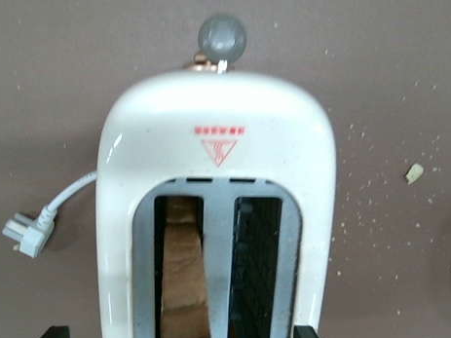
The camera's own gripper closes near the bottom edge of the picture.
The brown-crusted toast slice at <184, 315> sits 2.1 cm from the gripper's fingertips.
